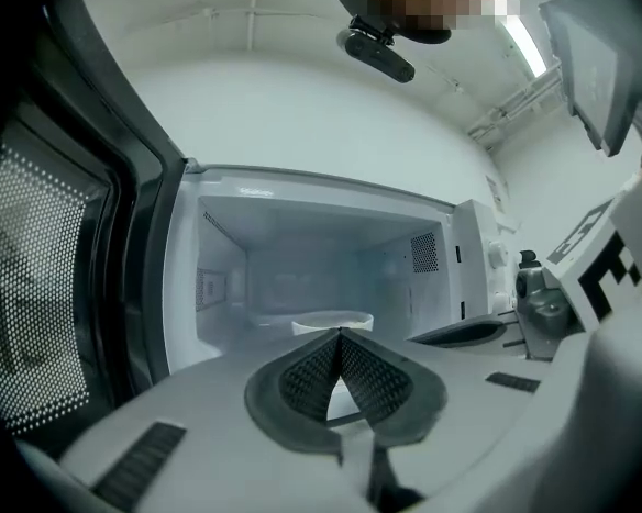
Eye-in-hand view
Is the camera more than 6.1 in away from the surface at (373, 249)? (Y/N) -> Y
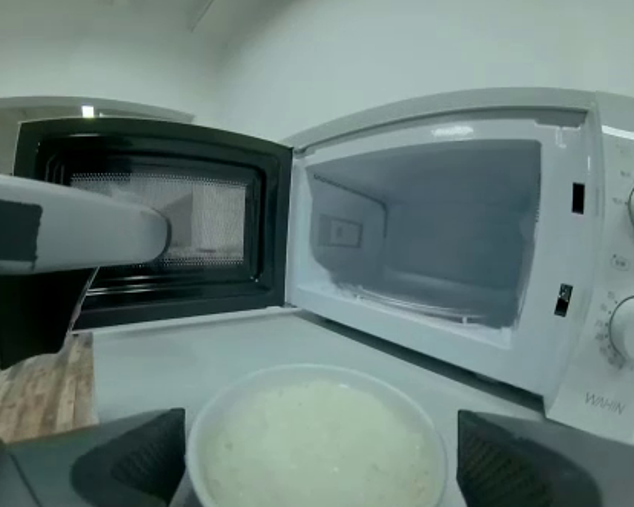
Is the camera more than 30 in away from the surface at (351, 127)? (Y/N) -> N
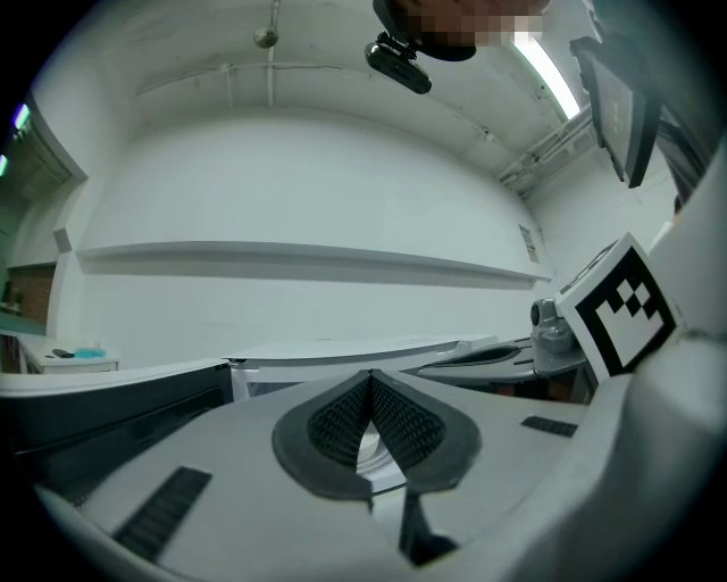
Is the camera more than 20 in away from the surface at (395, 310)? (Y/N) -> Y
